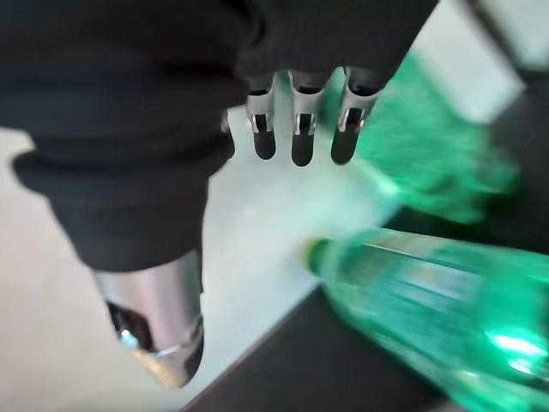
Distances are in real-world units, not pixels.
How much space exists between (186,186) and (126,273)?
2.8cm

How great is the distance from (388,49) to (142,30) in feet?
0.192

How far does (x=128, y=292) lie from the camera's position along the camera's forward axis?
70mm

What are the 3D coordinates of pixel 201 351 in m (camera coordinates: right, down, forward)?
(-0.020, 0.045, 0.092)

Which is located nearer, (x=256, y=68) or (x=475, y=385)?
(x=256, y=68)

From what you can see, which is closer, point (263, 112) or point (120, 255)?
point (120, 255)

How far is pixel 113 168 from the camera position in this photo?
2.08 inches

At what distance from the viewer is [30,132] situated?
0.047 metres

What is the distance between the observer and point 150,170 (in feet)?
0.180

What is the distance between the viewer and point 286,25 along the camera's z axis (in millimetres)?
55

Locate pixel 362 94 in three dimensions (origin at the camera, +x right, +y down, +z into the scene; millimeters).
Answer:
(45, -56, 122)

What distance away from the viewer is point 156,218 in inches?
2.44

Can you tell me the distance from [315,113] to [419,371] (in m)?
0.156

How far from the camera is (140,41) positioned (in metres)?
0.042

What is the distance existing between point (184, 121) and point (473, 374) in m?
0.164

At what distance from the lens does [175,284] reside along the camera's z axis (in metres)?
0.074

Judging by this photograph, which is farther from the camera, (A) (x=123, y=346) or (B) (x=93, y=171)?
(A) (x=123, y=346)

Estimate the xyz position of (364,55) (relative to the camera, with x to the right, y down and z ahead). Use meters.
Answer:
(0.026, -0.041, 0.068)

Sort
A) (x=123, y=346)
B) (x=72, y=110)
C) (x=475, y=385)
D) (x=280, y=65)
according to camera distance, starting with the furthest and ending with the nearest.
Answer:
(x=123, y=346), (x=475, y=385), (x=280, y=65), (x=72, y=110)

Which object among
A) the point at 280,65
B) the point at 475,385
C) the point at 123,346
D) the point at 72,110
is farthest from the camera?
the point at 123,346

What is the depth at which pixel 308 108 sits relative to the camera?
14.5cm

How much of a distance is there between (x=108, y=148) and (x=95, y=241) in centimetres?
2.5
